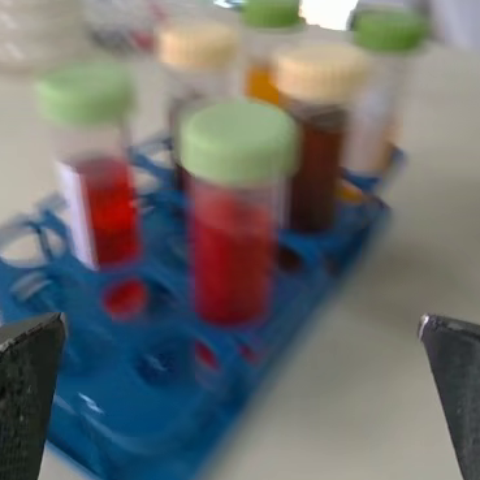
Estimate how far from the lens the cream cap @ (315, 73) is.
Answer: Around 193 millimetres
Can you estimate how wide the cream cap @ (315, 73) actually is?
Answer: Around 36 millimetres
